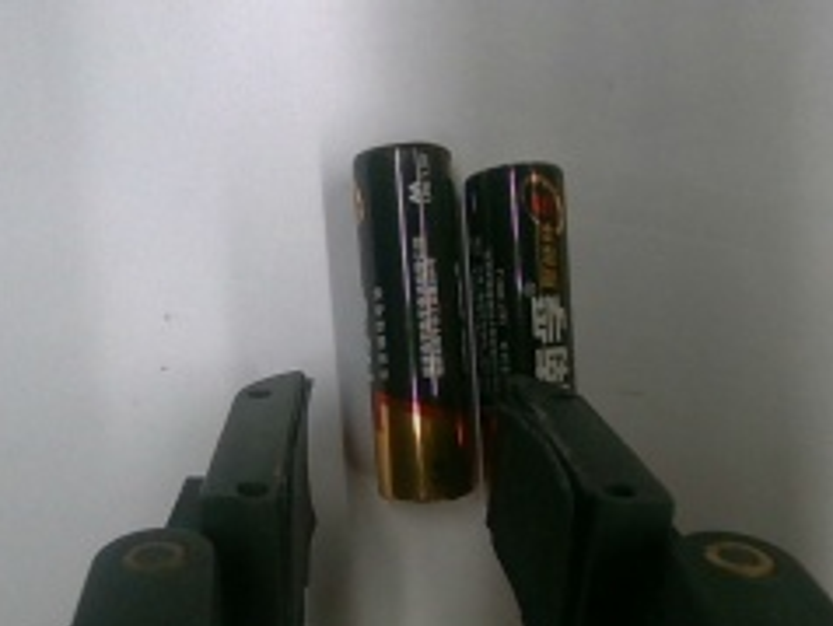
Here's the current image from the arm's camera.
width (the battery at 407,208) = 1.3cm
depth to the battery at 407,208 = 10.1cm
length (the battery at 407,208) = 4.7cm
